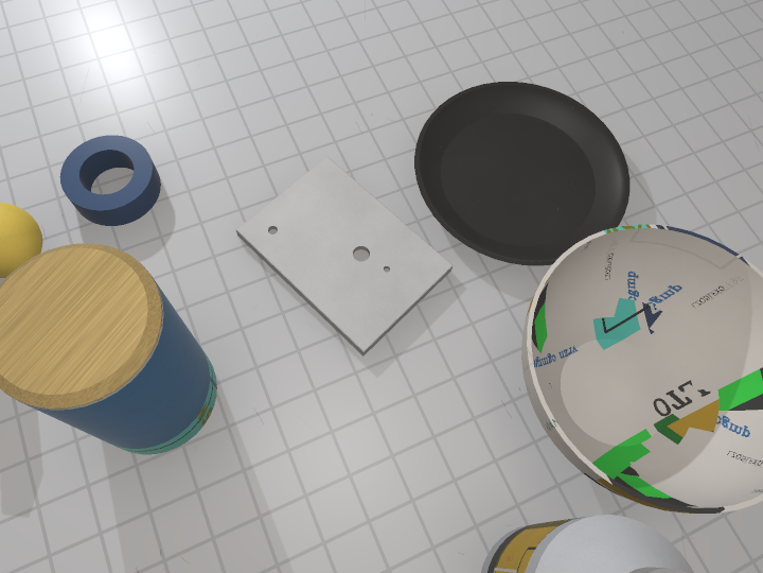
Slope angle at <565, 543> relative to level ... 54 deg
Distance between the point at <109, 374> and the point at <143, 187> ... 18.0cm
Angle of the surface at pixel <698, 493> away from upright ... 23 deg
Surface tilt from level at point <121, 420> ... 90 deg
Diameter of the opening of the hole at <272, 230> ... 0.6cm
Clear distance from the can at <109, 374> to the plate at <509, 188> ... 15.7cm
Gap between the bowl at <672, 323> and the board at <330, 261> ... 6.4cm
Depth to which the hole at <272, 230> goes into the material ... 0.4cm
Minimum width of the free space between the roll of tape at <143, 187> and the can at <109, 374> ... 7.8cm
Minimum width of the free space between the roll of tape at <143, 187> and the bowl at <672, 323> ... 23.4cm
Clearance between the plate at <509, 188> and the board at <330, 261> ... 1.3cm
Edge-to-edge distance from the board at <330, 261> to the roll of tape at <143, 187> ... 5.7cm
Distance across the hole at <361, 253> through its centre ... 1.1cm
